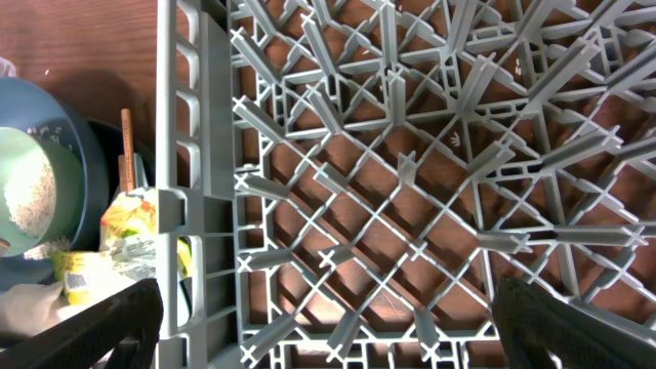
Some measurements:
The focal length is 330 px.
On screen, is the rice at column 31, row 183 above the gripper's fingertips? Yes.
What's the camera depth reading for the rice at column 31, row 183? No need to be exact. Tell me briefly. 320 mm from the camera.
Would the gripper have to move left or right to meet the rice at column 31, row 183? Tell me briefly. Left, no doubt.
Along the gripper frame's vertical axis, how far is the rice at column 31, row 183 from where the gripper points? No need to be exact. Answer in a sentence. Shift 63 mm down.
